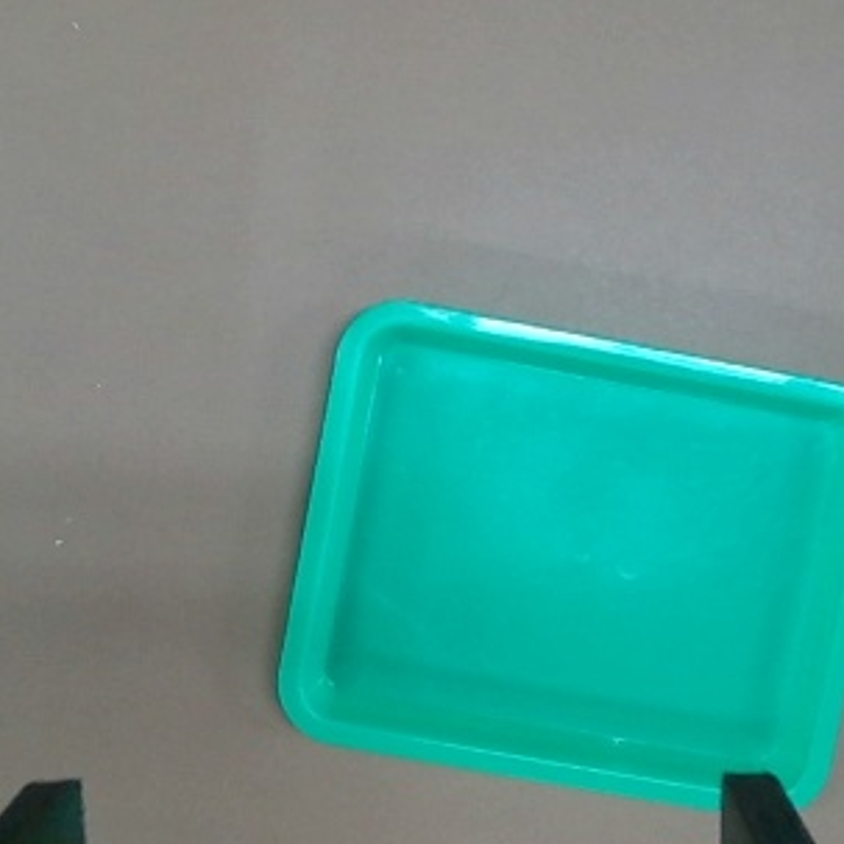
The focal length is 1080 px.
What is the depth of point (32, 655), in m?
0.650
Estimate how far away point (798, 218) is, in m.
0.650
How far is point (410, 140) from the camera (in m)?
0.642
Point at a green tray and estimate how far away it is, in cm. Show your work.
Pixel: (589, 552)
Endpoints: (543, 778), (627, 343)
Size in pixels = sqrt((627 - 543)^2 + (778 - 343)^2) = 443 px
True size: about 26.1 cm
Distance = focal length * true size / size in pixels = 1080 * 26.1 / 443 = 63.6 cm
